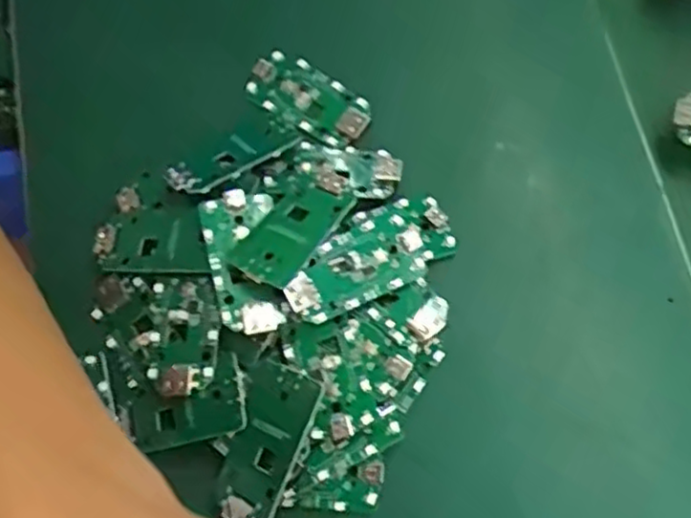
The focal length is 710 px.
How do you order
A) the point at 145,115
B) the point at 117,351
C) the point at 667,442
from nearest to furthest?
the point at 667,442
the point at 117,351
the point at 145,115

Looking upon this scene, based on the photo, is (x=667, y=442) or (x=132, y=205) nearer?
(x=667, y=442)

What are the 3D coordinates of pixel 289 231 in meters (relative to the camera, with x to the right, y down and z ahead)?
(-0.024, -0.012, 0.300)

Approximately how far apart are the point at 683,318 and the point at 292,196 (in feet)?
0.595

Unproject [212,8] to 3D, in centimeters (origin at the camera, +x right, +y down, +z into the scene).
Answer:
(-10.3, -19.6, 55.5)

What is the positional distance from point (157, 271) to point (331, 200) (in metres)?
0.083

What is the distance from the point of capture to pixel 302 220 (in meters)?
0.307

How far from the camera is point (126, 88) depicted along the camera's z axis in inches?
18.69

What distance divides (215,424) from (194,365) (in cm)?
2.6

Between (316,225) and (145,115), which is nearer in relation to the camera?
(316,225)

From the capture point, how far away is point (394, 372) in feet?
0.955

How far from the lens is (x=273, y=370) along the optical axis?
0.288 m

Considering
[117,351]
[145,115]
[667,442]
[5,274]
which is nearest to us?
[667,442]

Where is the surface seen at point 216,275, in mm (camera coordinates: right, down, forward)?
(-54, 7, 301)

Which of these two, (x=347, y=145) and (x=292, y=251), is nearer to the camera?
(x=292, y=251)

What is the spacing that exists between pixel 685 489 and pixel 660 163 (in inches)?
5.96

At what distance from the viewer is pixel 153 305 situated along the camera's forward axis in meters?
0.312

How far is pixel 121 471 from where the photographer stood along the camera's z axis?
19.2 centimetres

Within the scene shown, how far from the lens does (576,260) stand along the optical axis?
32.5cm

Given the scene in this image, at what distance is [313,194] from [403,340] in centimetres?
7.7

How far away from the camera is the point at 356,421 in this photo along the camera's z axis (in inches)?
11.29

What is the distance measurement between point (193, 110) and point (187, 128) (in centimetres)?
1.9

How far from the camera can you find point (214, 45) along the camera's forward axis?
1.857ft
